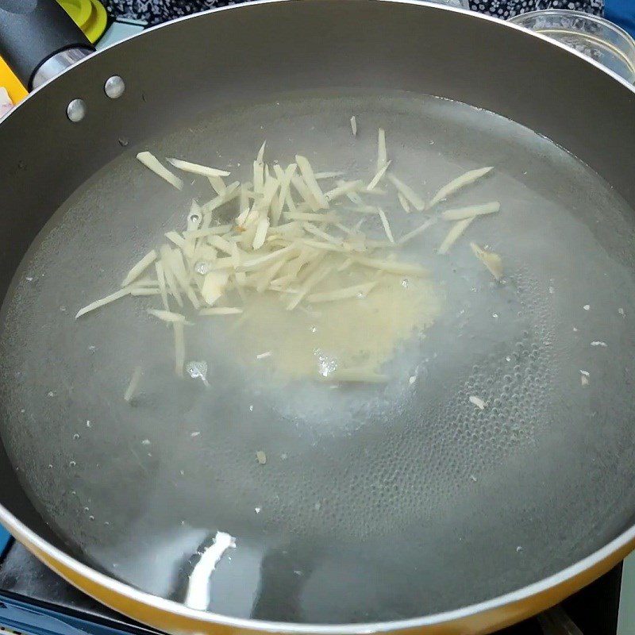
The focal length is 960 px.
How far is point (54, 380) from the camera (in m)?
0.396
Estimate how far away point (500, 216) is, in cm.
43.0
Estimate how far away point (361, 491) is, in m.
0.369
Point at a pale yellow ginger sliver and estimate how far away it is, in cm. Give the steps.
Pixel: (198, 168)
Edge pixels: (167, 161), (228, 175)
Span in pixels = sqrt((228 - 167)^2 + (175 - 161)^2) = 63 px
Real span: about 2.9 cm
Distance from the camera = focal length * real span / span in pixels = 960 * 2.9 / 63 = 44.2 cm
